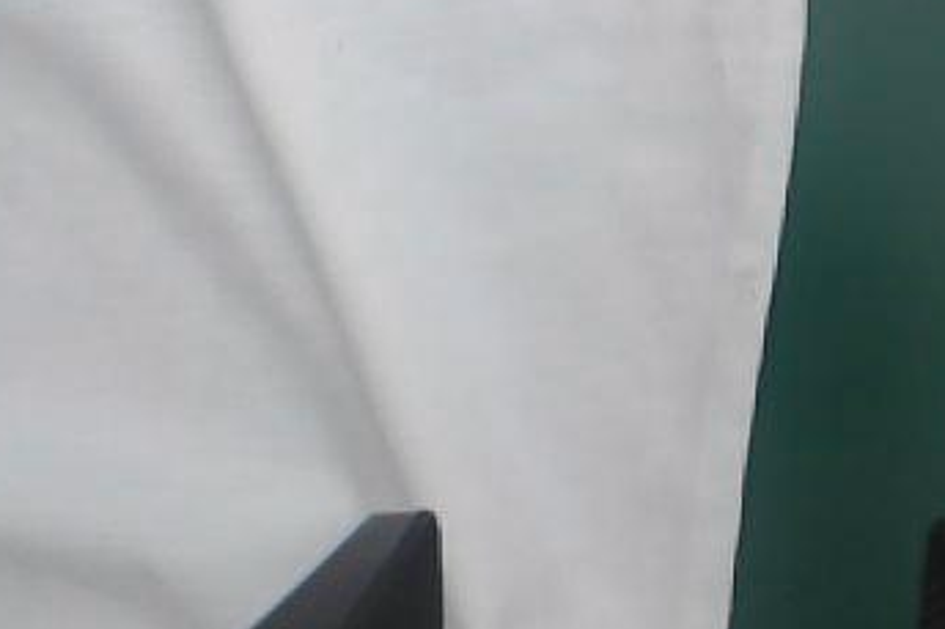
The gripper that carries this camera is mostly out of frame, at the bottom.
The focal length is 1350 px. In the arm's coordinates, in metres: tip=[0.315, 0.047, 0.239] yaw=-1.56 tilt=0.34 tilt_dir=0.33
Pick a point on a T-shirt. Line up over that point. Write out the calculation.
T-shirt: pixel (339, 130)
Going straight down, the gripper lands at: (751, 388)
Offset right in the image ≈ -0.080 m
Offset up in the image ≈ 0.049 m
Image right, in the arm's axes = (cos(yaw), sin(yaw)) = (cos(-1.56), sin(-1.56)) = (0.011, -1.000)
Image up, in the arm's axes = (-sin(yaw), cos(yaw)) = (1.000, 0.011)
Move = offset right * image right + offset up * image up = -0.080 * (0.011, -1.000) + 0.049 * (1.000, 0.011) = (0.048, 0.081) m
Target = tip + move = (0.315, 0.047) + (0.048, 0.081) = (0.363, 0.128) m
Distance to move = sqrt(0.048^2 + 0.081^2) = 0.094 m
Lined up to begin with (within 0.02 m)? 0.094 >= 0.02, so no
